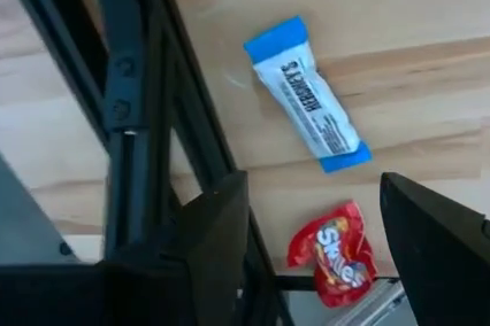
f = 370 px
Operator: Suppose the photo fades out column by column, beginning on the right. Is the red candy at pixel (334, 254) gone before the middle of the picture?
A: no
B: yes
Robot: B
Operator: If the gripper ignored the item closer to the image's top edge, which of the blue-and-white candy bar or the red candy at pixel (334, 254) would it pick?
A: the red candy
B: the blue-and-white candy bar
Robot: A
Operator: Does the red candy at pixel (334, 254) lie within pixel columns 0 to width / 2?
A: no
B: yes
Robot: A
